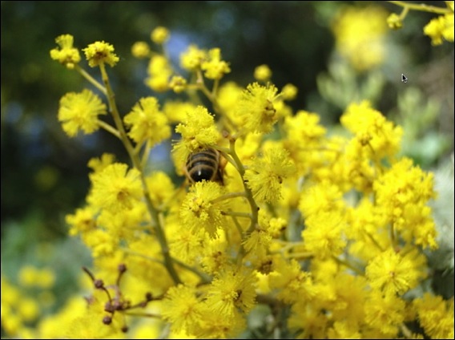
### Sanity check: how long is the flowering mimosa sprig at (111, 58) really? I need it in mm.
~34mm

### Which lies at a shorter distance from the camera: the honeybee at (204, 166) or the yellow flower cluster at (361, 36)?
The honeybee

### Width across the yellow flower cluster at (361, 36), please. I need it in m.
~0.020m

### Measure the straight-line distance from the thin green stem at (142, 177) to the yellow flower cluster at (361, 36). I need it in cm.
~21.1cm

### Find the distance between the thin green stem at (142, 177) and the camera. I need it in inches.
~6.6in

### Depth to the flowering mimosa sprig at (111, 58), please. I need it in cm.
~15.1cm

